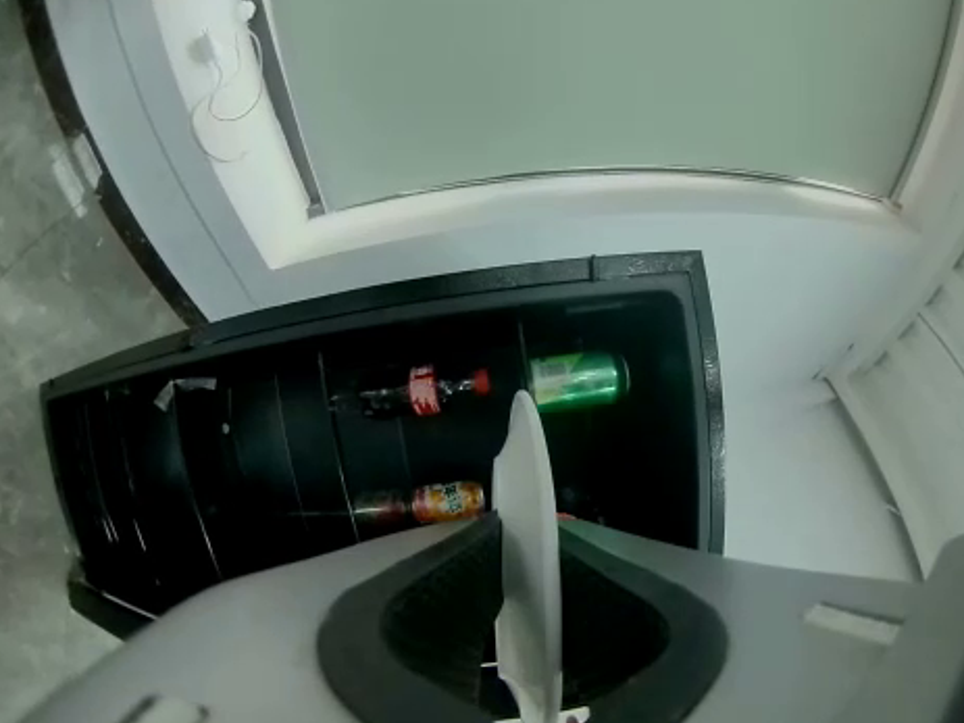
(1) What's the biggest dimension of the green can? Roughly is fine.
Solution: 11 cm
